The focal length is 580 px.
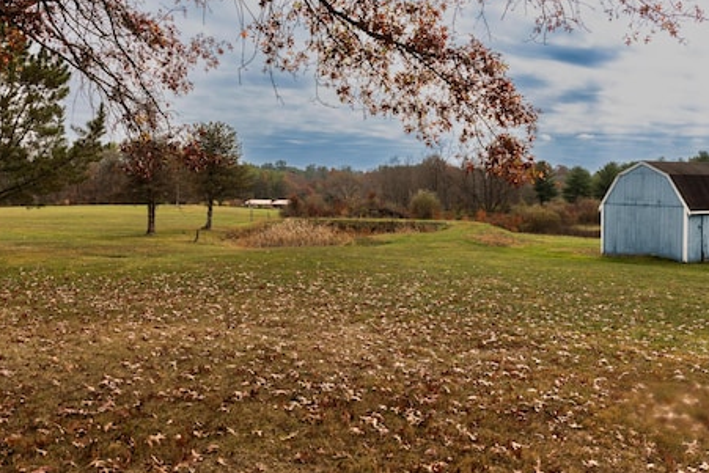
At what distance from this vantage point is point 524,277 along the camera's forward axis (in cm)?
1909

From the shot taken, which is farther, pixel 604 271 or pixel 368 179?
pixel 368 179

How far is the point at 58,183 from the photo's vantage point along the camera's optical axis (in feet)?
86.9

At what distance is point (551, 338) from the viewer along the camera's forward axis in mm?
10929

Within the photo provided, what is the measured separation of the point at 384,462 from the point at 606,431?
2835 mm

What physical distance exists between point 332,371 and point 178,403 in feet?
7.34

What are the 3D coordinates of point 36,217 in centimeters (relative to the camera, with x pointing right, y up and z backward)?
(-2827, 178, -5309)

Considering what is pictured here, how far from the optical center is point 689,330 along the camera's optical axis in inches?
466

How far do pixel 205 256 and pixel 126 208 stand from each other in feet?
173

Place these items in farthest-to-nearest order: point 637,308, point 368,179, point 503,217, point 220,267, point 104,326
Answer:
point 368,179
point 503,217
point 220,267
point 637,308
point 104,326

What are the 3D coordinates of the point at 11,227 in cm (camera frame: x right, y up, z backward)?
(-2470, 76, -4311)

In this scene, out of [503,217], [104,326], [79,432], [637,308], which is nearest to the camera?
[79,432]

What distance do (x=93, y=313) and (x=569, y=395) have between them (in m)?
9.11

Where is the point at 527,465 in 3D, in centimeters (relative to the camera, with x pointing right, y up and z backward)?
(176, -232, -588)

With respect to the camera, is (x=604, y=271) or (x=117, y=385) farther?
(x=604, y=271)

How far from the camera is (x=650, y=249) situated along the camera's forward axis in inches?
1108

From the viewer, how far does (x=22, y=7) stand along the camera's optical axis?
8009mm

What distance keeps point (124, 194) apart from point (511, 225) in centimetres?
3483

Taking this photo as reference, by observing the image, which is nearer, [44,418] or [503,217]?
[44,418]

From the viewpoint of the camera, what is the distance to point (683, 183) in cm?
2685

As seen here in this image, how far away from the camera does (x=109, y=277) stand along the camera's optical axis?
17.2 metres

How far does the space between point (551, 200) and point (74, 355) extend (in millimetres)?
68259

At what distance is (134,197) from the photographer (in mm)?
42193
